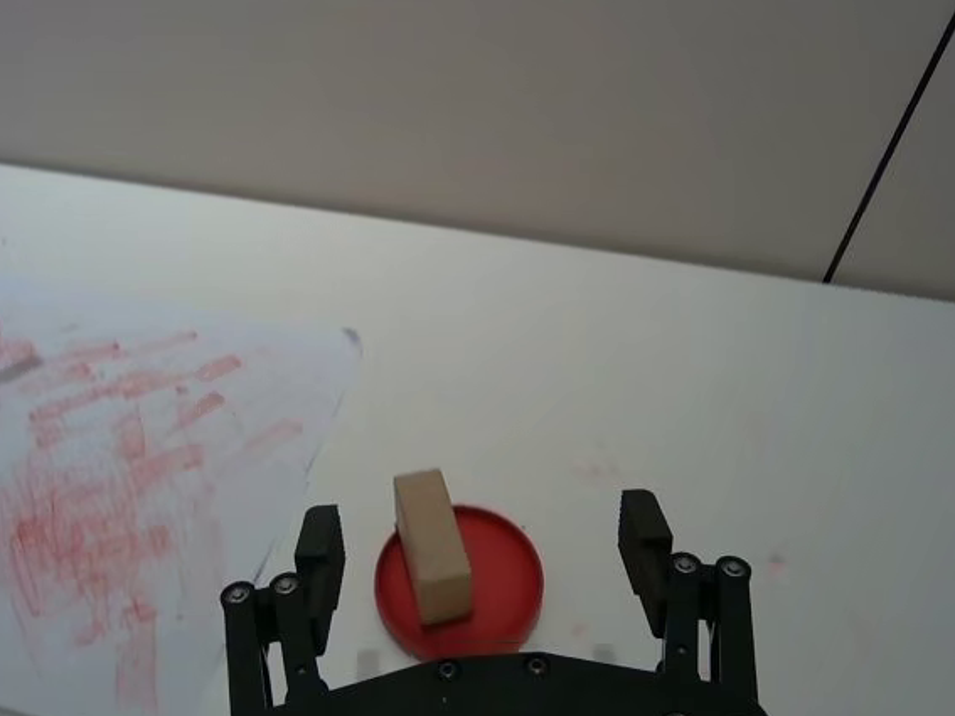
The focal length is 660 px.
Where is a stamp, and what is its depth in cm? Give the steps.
Pixel: (432, 543)
Opposite edges: (414, 473), (452, 621)
Span in pixels = sqrt((452 - 414)^2 + (621 - 473)^2) = 153 px
Actual span ≈ 5.4 cm
Depth = focal length * actual span / span in pixels = 660 * 5.4 / 153 = 23.3 cm
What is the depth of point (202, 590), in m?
0.246
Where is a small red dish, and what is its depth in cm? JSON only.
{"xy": [509, 597], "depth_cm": 24.8}
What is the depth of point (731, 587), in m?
0.144
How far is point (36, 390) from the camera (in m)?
0.311
